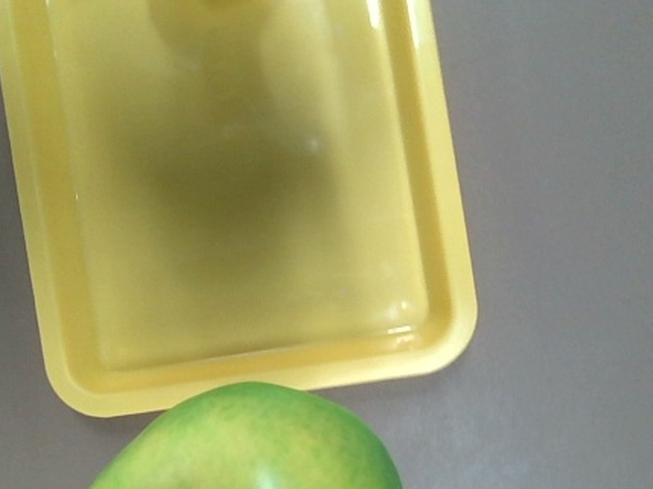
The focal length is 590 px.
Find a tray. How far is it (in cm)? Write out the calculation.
Position in the image: (238, 188)
Opposite edges: (18, 183), (447, 122)
Apparent size = √((447 − 18)² + (183 − 122)²) = 433 px
Actual size ≈ 26.1 cm
Distance from the camera = focal length × actual size ÷ apparent size = 590 × 26.1 ÷ 433 = 35.6 cm
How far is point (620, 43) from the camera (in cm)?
35.2
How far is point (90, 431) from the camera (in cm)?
39.4
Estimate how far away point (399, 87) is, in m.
0.360
